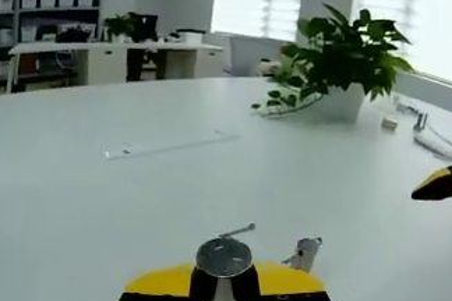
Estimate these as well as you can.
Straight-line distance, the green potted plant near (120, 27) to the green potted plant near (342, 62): 285.4 centimeters.
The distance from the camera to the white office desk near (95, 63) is 260.7 centimeters.
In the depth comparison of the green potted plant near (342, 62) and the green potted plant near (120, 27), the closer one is the green potted plant near (342, 62).
